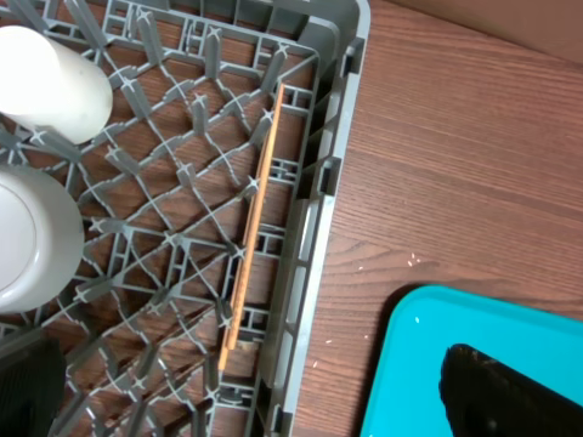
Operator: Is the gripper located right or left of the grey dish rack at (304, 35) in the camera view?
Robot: Left
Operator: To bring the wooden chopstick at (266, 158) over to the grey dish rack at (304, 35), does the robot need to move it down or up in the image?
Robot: Up
